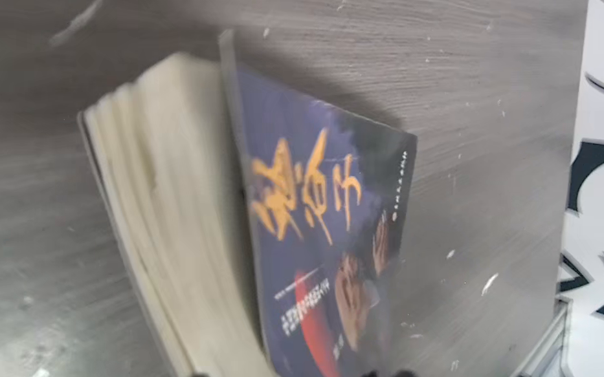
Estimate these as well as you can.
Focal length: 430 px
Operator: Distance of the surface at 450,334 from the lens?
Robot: roughly 40.8 cm
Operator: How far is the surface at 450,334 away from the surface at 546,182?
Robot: roughly 27.3 cm
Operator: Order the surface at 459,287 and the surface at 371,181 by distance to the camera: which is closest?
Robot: the surface at 371,181
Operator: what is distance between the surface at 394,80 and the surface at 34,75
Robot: roughly 20.8 cm
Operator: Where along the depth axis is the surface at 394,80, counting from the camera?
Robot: roughly 28.1 cm
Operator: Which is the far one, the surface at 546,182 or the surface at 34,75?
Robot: the surface at 546,182
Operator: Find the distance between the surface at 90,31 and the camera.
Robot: roughly 14.6 cm
